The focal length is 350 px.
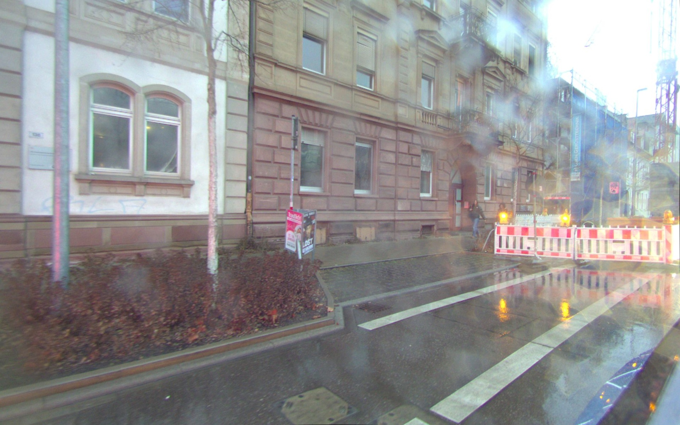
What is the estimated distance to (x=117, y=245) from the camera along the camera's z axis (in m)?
7.70

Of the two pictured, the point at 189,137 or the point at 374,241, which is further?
the point at 374,241

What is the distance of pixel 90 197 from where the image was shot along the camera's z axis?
7.41 m

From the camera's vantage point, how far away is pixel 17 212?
21.7ft

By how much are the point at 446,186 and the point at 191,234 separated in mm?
11027

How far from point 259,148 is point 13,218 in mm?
5353

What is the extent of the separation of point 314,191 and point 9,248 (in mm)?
7124

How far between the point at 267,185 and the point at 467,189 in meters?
11.7

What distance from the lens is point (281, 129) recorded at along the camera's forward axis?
33.3 ft

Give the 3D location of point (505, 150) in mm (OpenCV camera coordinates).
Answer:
(9153, -3004, 18883)

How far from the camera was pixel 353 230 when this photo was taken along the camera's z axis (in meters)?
12.0

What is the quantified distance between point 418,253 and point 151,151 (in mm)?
7512

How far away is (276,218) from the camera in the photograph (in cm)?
1006

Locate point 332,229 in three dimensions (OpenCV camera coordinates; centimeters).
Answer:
(-10, 67, 1144)

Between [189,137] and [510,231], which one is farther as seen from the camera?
[510,231]

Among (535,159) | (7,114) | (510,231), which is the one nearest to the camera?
(7,114)

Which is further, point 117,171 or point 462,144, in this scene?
point 462,144

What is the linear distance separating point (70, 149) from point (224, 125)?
3365 mm

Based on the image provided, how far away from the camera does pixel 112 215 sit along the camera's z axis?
7641mm

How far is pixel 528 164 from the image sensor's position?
69.5 ft

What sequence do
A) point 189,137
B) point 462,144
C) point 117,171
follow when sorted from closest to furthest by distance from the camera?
point 117,171, point 189,137, point 462,144

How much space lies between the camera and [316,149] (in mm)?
11305

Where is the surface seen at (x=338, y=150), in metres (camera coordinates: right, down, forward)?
(0.11, -1.84, 11.56)
